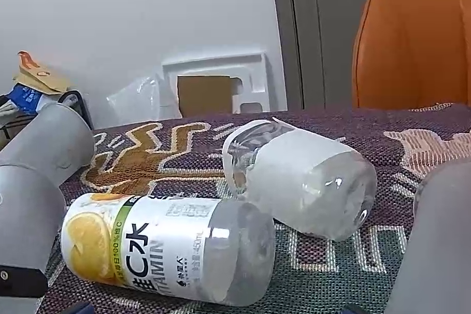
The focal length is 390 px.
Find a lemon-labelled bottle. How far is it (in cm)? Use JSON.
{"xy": [172, 250], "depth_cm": 20.4}
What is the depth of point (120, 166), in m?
0.402
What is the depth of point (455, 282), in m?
0.138
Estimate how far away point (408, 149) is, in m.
0.328
